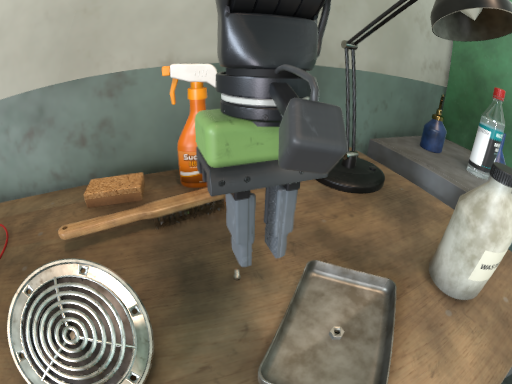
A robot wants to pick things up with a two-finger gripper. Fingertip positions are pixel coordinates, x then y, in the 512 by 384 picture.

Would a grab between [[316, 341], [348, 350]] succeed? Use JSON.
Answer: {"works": false, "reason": "slips"}

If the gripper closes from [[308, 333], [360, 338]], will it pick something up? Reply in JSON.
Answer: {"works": true}

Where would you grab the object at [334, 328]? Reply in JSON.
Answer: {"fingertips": [[319, 328], [350, 342]]}

